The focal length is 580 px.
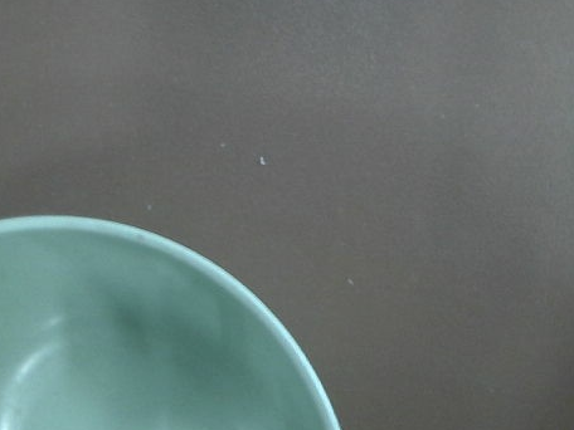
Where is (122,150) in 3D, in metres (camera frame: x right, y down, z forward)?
(-0.053, -0.021, 0.188)

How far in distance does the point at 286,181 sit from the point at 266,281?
32 millimetres

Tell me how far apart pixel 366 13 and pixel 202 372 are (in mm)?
127

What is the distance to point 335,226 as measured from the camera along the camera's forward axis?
18.6 cm

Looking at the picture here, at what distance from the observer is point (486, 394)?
0.597 ft

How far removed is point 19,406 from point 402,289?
121 millimetres

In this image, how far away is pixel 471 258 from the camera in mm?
184

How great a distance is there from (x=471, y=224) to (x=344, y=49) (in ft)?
0.230

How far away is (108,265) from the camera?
0.520 ft

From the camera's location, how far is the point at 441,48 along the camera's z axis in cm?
18.8

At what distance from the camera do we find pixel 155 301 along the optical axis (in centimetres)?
17.1

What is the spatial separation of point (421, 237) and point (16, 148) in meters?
0.133

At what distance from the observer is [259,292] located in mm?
185

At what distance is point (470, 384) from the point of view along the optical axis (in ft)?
0.598

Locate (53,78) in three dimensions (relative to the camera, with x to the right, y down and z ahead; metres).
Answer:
(-0.076, -0.045, 0.189)

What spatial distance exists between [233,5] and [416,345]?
0.409 feet

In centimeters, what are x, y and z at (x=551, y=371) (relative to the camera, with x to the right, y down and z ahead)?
(8.2, 4.8, 18.2)

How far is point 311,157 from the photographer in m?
0.187
